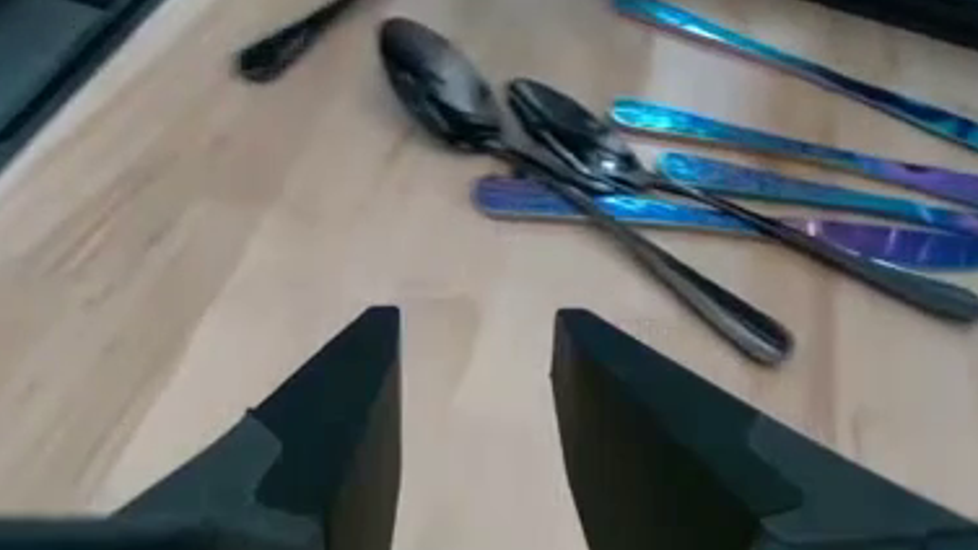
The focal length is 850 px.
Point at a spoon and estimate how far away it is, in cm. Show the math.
Pixel: (439, 86)
Edges: (380, 37), (766, 365)
Size in pixels = √((766 − 380)² + (365 − 37)²) = 507 px
Actual size ≈ 19.8 cm
Depth = focal length × actual size / size in pixels = 850 × 19.8 / 507 = 33.2 cm
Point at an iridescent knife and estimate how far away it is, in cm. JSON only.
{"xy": [647, 9], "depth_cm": 43.2}
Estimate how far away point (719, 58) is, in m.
0.418
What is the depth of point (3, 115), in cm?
32.9
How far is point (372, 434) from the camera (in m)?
0.074
